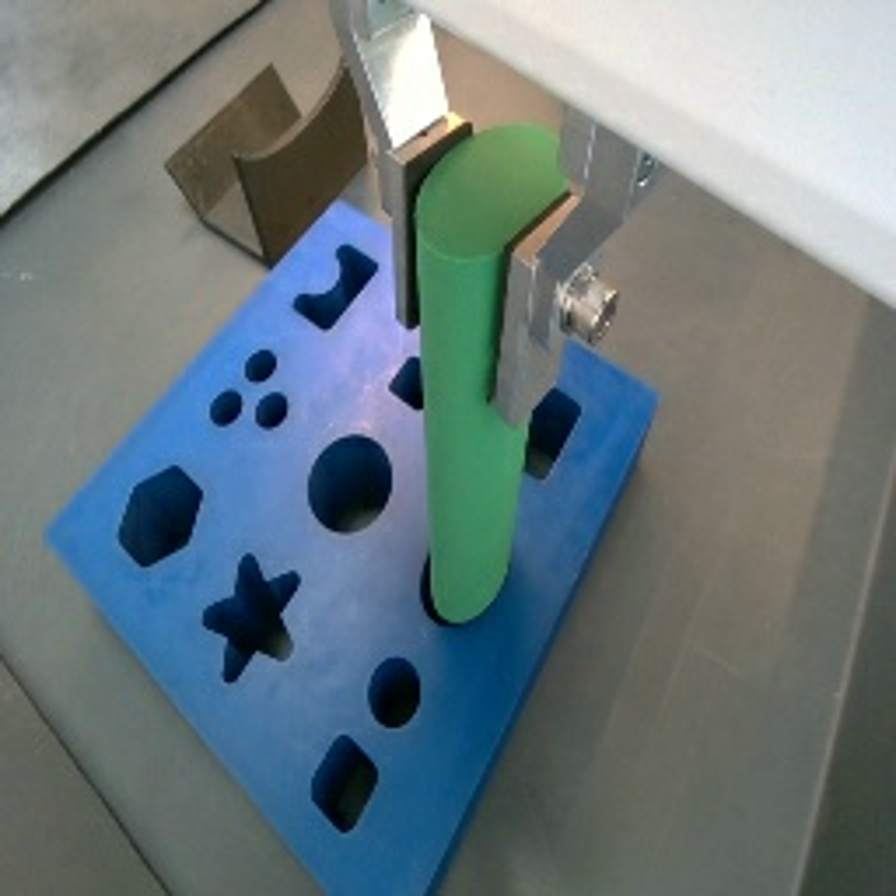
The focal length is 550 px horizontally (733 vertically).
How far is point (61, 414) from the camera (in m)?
0.370
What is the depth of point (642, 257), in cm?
39.5
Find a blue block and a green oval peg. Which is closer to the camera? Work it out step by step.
Blue block: pixel (208, 439), depth: about 29.3 cm
Green oval peg: pixel (477, 386), depth: about 14.4 cm
Compare the depths: 14.4 < 29.3
Closer to the camera: green oval peg
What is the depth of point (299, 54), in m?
0.538
